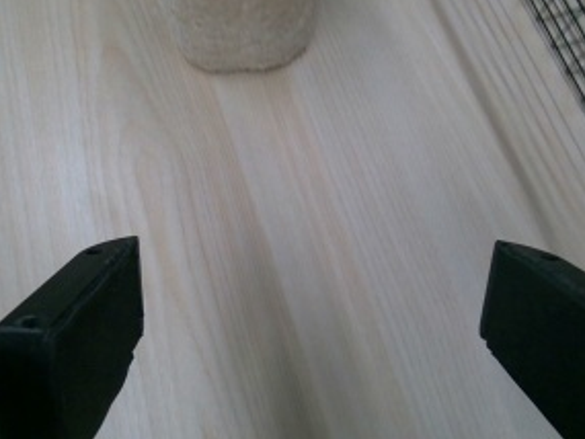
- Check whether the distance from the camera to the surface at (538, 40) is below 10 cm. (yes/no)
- no
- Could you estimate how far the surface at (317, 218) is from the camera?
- 0.168 m, roughly.
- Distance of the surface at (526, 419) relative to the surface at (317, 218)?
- Just about 0.098 m.
